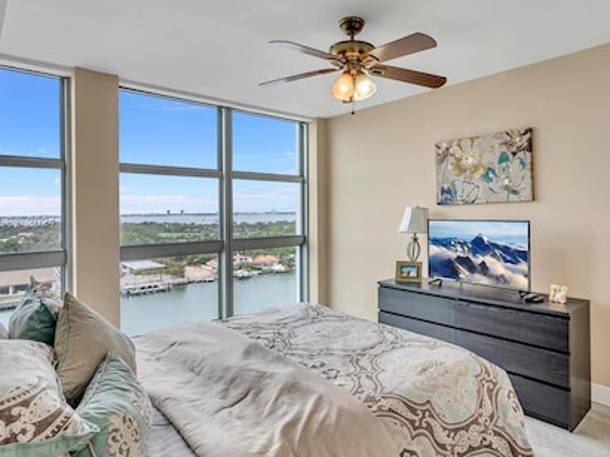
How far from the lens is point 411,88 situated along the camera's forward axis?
3.82 m

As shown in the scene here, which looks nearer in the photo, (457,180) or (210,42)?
(210,42)

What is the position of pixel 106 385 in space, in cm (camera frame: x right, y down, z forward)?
(-60, 48, 134)

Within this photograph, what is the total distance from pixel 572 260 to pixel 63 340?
322 centimetres

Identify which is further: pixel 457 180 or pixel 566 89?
pixel 457 180

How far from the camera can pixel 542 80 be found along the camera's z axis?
3.11 m

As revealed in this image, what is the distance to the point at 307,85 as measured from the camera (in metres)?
3.77

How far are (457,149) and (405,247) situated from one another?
1127mm

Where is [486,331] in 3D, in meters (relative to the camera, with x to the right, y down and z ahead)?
(1.35, 0.76, 2.99)

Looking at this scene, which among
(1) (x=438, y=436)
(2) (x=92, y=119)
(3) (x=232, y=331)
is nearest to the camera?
(1) (x=438, y=436)

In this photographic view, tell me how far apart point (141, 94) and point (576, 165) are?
376 centimetres

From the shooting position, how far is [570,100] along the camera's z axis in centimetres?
297

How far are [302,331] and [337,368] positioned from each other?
57 centimetres

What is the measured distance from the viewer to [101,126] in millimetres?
3545

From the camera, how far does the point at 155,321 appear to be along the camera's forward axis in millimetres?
4090

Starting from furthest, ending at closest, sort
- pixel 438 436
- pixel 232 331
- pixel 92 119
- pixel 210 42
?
pixel 92 119
pixel 210 42
pixel 232 331
pixel 438 436

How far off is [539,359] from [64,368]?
8.82ft

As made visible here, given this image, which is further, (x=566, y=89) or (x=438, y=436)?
(x=566, y=89)

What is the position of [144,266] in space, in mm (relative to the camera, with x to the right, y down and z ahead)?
(-1474, 351, 4038)

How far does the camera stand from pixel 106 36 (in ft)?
9.28

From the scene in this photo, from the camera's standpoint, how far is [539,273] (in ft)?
10.5

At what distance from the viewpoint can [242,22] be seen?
8.47 feet

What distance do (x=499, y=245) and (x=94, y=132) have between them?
341 cm
